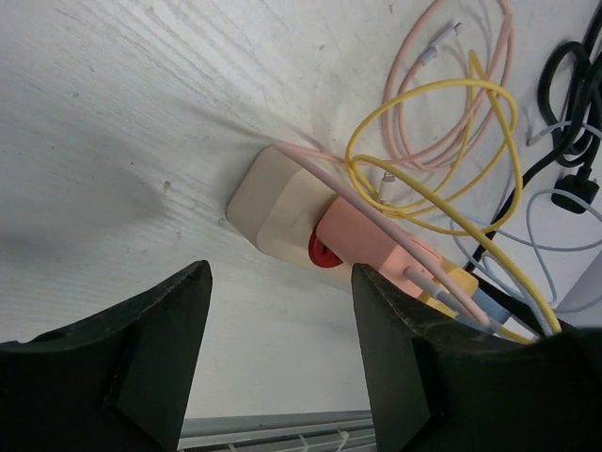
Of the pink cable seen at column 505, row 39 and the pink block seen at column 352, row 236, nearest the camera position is the pink block.
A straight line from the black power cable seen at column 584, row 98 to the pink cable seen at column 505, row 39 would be 141 mm long.
